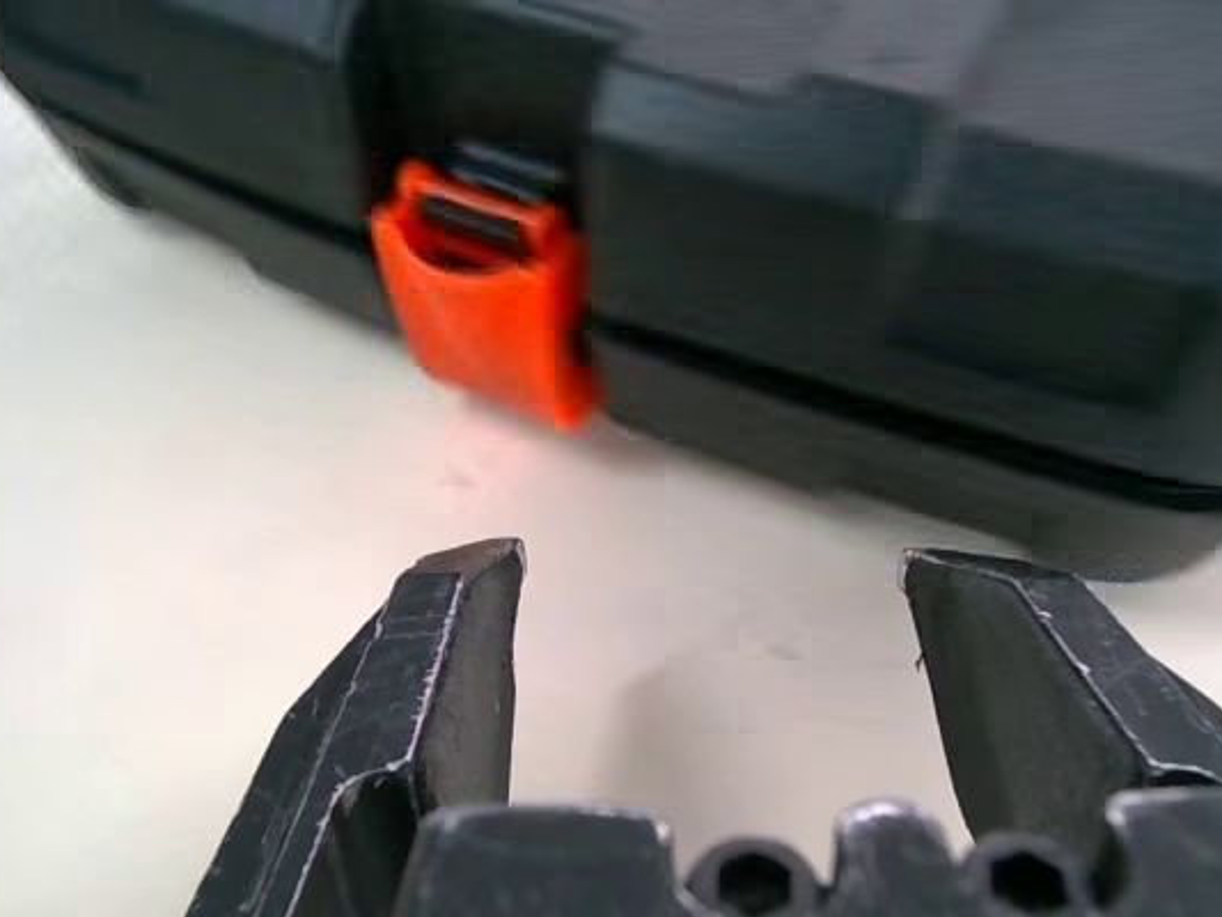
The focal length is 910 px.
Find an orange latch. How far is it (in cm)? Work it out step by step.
Position in the image: (480, 271)
Endpoints: (376, 260), (584, 325)
Apparent size = sqrt((584 - 376)^2 + (325 - 260)^2) = 218 px
Actual size ≈ 3.1 cm
Depth = focal length * actual size / apparent size = 910 * 3.1 / 218 = 12.9 cm
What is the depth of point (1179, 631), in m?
0.124
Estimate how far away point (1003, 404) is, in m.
0.101
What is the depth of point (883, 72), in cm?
9.1
